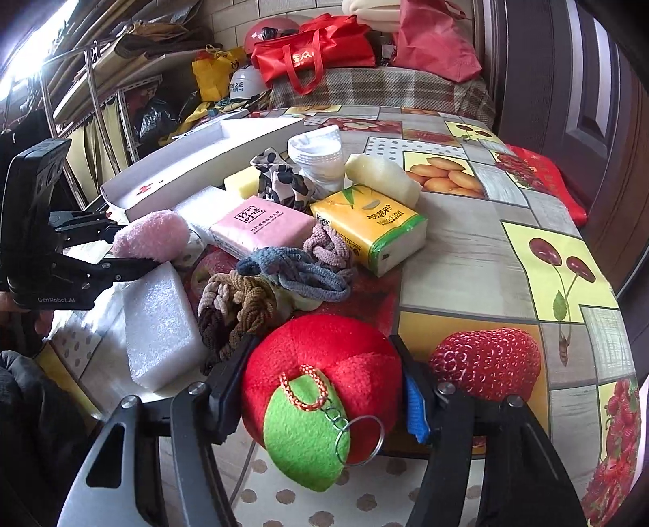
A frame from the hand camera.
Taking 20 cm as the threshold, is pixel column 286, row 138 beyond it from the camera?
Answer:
Yes
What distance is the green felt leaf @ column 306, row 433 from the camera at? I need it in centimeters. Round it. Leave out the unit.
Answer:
7
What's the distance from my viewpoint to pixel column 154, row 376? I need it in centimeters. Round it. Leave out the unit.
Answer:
11
